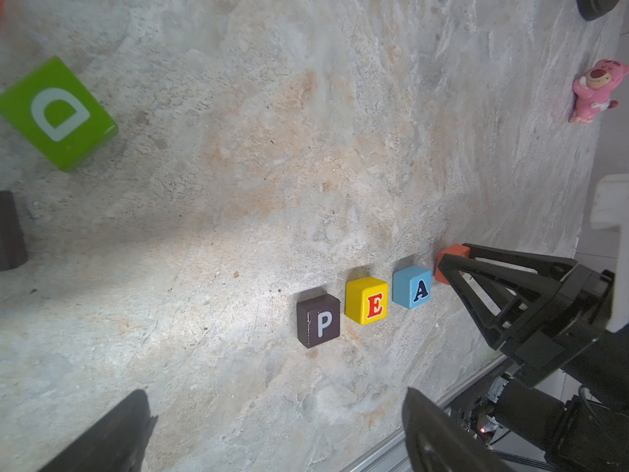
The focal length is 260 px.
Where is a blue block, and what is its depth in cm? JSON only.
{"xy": [410, 279], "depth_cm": 22.7}
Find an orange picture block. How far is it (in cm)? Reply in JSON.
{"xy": [457, 249], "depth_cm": 26.5}
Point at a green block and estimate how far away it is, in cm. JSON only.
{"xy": [48, 105], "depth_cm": 10.2}
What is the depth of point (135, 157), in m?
0.13
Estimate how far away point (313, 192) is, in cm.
18.4
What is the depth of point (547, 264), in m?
0.23
